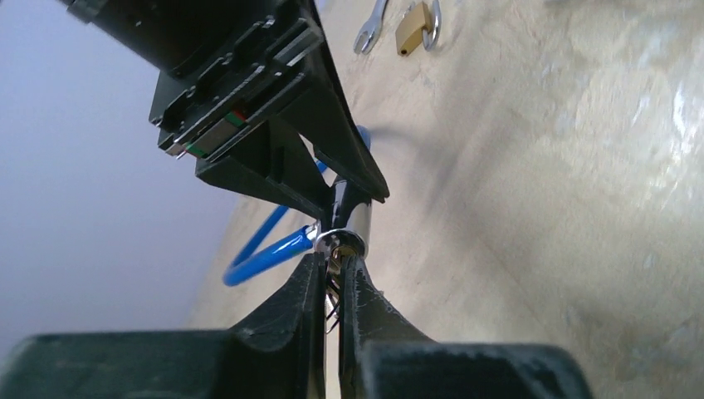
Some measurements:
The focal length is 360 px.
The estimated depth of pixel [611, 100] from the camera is 15 cm.
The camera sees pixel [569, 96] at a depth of 17 cm.
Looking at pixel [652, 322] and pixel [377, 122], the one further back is pixel [377, 122].
